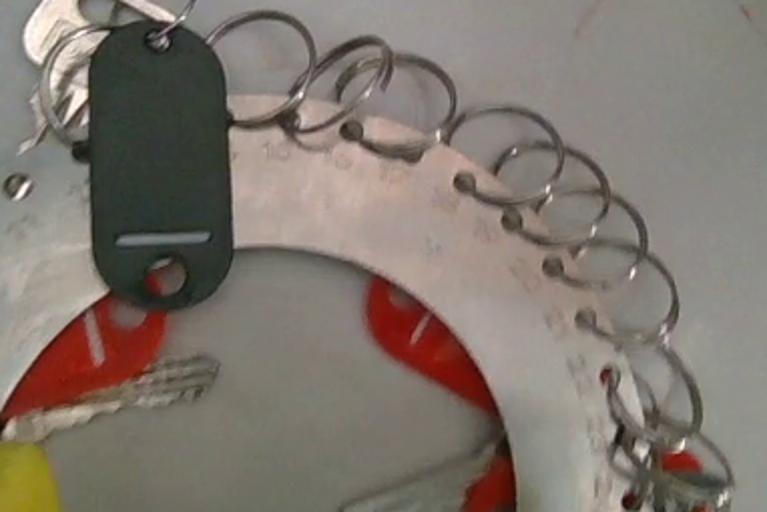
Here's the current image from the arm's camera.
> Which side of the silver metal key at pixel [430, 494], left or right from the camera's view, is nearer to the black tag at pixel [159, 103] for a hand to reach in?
left
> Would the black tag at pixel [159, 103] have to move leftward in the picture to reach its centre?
no
